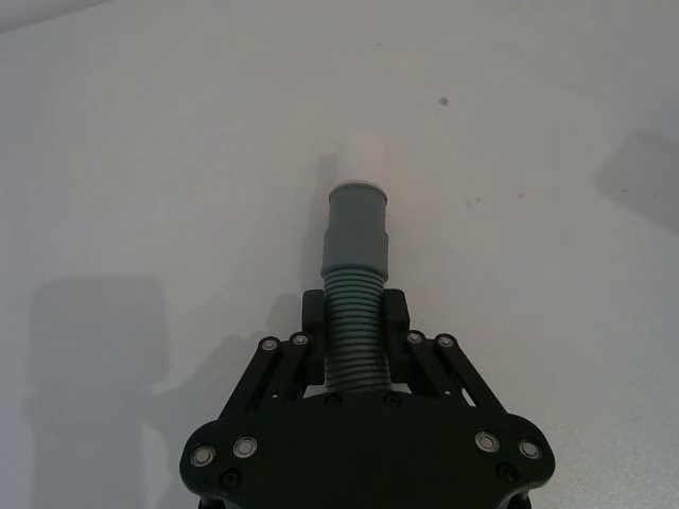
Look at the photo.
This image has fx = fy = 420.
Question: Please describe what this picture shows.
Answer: A black robotic gripper is positioned over a plain, pale surface, with a ribbed grey-green hose ending in a smooth cuff between its fingers.

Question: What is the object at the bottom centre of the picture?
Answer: It is a robotic gripper.

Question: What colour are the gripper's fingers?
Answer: The gripper's fingers are black.

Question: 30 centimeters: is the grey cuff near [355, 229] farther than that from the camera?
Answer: no

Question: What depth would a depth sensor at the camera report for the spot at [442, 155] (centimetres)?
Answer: about 23.1 centimeters

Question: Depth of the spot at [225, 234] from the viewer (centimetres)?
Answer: about 21.5 centimeters

